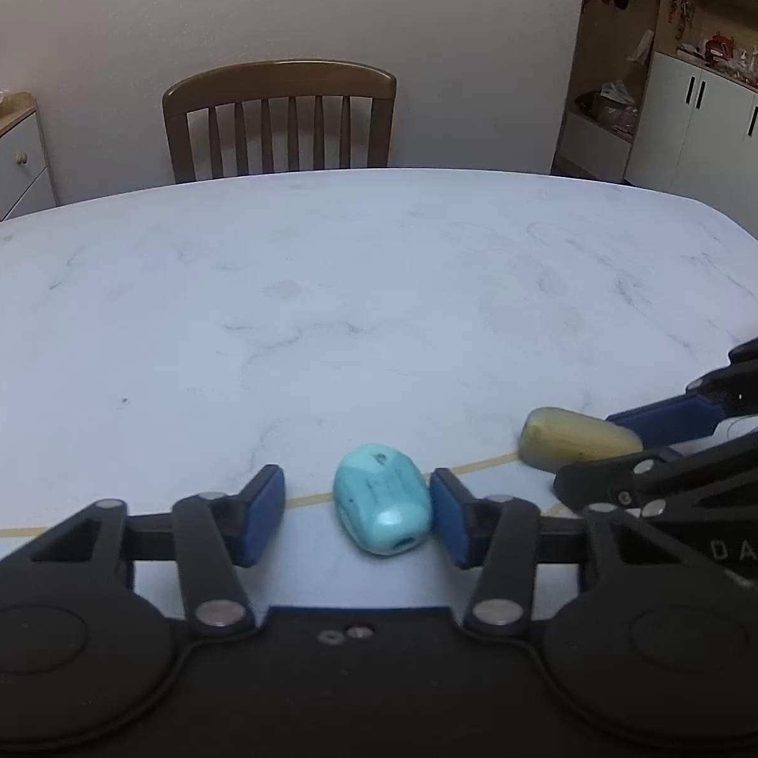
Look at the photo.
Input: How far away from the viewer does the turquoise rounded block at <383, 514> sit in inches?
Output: ~5.6 inches
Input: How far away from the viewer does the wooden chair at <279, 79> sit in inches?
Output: ~29.9 inches
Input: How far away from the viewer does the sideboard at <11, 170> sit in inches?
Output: ~24.0 inches
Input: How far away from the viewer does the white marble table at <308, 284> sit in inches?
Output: ~10.3 inches
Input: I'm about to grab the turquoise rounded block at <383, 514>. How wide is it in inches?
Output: ~1.2 inches
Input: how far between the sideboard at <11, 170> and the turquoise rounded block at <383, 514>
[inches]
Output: ~34.6 inches
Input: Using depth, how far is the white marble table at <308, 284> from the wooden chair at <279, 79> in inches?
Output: ~28.1 inches
